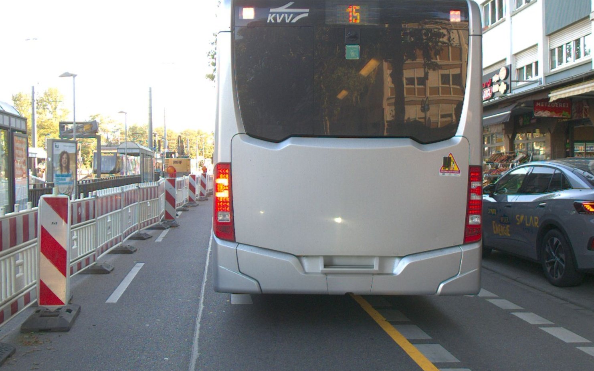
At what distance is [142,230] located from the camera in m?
13.7

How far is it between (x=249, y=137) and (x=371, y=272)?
1587 mm

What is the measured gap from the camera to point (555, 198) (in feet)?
28.3

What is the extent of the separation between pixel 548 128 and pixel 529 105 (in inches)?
40.0

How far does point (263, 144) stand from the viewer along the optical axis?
5.76 m

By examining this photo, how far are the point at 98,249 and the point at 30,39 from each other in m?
15.4

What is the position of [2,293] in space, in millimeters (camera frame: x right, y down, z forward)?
(-2642, 918, 5784)

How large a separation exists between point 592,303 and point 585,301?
0.40 ft

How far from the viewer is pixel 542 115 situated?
19.9 meters

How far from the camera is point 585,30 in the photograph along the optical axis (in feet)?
65.4

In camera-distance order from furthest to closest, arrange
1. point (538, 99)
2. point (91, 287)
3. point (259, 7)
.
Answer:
point (538, 99) > point (91, 287) > point (259, 7)

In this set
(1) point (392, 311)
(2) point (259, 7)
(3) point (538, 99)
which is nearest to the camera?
(2) point (259, 7)

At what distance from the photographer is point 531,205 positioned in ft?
30.5

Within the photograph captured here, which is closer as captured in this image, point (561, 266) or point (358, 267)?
point (358, 267)

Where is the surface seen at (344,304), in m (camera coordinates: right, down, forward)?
(0.50, 1.19, 6.84)

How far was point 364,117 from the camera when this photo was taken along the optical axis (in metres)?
5.80

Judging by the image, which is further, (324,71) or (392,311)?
(392,311)

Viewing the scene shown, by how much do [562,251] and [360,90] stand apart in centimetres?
430

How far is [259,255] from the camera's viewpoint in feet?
19.1

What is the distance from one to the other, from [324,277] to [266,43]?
2055 mm

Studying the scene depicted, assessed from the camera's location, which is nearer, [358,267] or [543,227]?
[358,267]

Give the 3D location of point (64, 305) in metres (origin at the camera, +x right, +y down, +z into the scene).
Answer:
(-2.26, 1.11, 6.29)

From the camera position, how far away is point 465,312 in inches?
261
